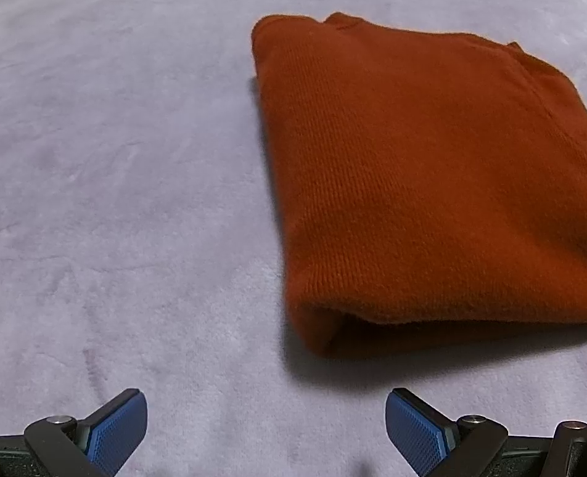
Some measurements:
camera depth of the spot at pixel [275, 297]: 24 cm
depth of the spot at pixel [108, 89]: 36 cm
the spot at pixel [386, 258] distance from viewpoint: 18 cm
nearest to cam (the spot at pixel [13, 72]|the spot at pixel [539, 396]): the spot at pixel [539, 396]
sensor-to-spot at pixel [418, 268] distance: 18 cm
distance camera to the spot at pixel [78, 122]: 34 cm
